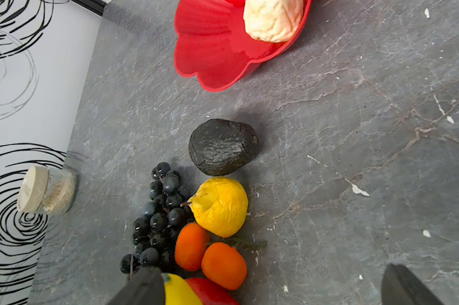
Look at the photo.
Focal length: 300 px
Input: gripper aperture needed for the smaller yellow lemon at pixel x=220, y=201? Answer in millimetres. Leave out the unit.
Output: 54
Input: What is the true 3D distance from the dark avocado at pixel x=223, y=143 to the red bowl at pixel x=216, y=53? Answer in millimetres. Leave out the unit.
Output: 155
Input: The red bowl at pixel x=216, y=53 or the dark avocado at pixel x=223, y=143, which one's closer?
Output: dark avocado
